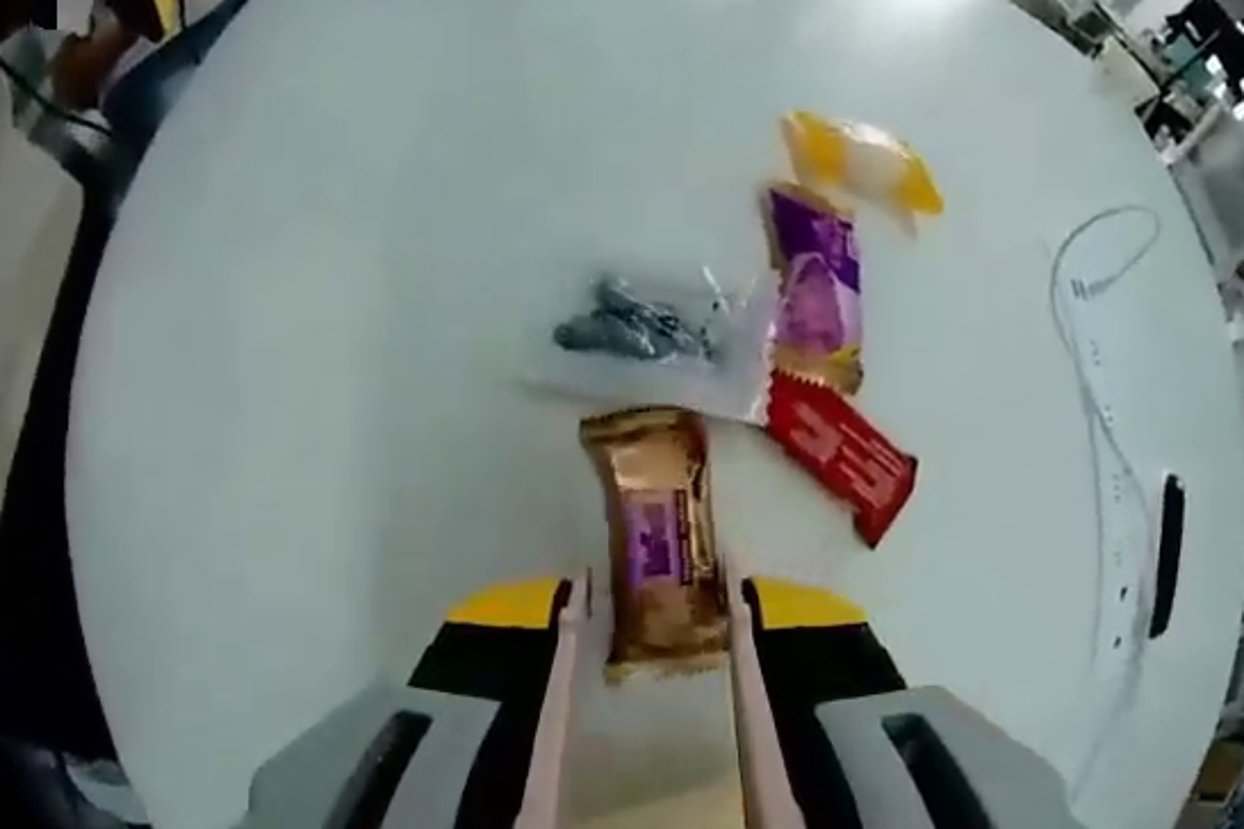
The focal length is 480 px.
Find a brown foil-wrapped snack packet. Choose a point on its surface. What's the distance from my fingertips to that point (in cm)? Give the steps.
Where the fingertips would meet: pixel (697, 554), depth ≈ 12.8 cm
Brown foil-wrapped snack packet: pixel (645, 452), depth ≈ 14.0 cm
Ahead = object depth - fingertip depth = 14.0 - 12.8 = 1.2 cm
Right of the fingertips ≈ -1.5 cm
Down from the fingertips ≈ -2.7 cm
Total distance = √(ahead² + right² + down²) = √(1.2² + (-1.5)² + (-2.7)²) = 3.3 cm
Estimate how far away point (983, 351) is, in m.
0.19
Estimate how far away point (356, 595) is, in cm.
12.3
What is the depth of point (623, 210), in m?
0.18
